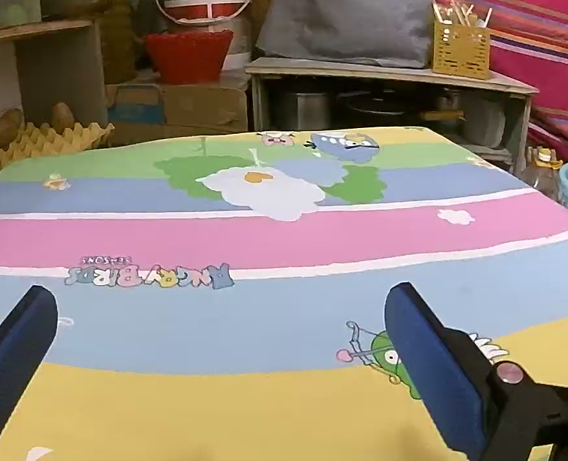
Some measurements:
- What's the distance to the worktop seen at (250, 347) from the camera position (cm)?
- 24.8 centimeters.
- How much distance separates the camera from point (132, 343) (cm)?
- 24.2 centimeters.
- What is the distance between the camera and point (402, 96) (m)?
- 1.057 meters.
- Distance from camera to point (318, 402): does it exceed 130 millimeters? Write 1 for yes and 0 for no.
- 1
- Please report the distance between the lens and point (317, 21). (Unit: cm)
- 97.4 centimeters.
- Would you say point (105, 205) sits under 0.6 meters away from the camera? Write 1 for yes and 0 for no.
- 1
